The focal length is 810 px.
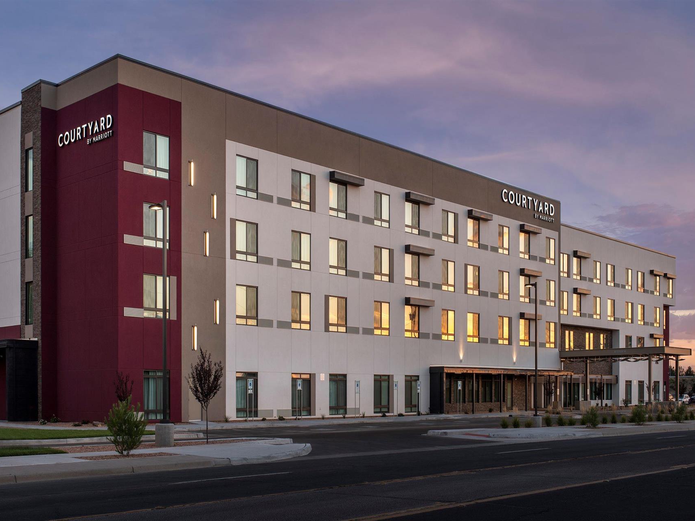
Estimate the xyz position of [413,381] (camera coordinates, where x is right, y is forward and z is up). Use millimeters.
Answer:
(4725, 57955, -8679)

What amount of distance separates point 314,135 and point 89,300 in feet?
59.2

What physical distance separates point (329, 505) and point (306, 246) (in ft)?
124

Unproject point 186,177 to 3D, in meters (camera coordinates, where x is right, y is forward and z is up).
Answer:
(-8.70, 43.56, 4.50)

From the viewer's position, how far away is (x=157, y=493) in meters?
15.1

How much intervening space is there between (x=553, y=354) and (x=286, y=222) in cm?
3514

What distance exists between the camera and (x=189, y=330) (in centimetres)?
4322

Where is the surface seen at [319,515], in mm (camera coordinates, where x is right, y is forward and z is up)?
(-421, 12284, -3881)

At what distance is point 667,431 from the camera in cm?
3946

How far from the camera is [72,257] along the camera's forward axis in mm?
43246

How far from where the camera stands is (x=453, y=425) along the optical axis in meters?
43.7

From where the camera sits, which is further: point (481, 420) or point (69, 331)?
point (481, 420)

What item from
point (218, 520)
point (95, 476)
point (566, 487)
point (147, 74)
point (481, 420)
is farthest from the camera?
point (481, 420)

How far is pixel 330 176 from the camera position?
170 feet

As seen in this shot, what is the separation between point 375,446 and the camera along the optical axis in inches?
1131

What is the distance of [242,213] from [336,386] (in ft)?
43.4

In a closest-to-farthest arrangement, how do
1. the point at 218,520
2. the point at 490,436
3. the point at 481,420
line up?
the point at 218,520 → the point at 490,436 → the point at 481,420

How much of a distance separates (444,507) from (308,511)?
2.20m

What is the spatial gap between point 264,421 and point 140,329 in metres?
8.75

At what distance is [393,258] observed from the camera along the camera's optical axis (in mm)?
56932

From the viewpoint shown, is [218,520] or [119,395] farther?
[119,395]

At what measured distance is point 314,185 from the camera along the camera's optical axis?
51.2m

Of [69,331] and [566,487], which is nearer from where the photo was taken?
[566,487]
